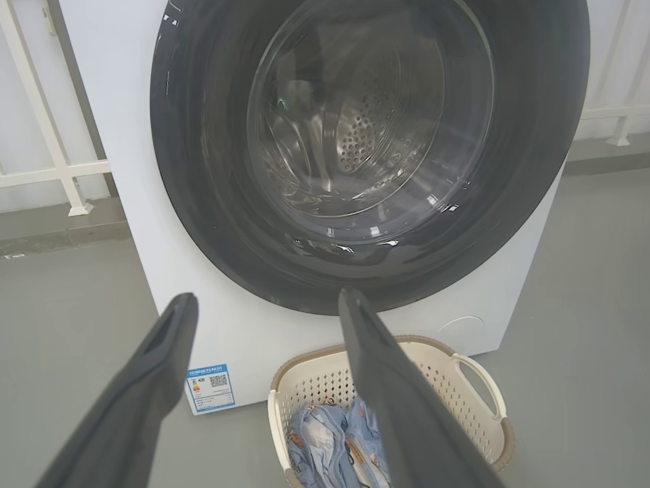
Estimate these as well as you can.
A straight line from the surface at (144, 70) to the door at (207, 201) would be 5.6 inches long.
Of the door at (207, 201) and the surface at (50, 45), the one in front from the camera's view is the door at (207, 201).
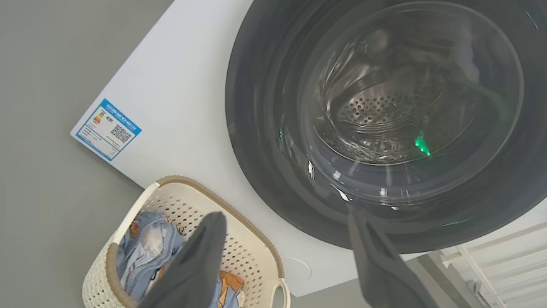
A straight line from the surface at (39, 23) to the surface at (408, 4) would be 25.9 inches long.
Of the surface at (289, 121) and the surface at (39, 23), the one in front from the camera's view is the surface at (289, 121).
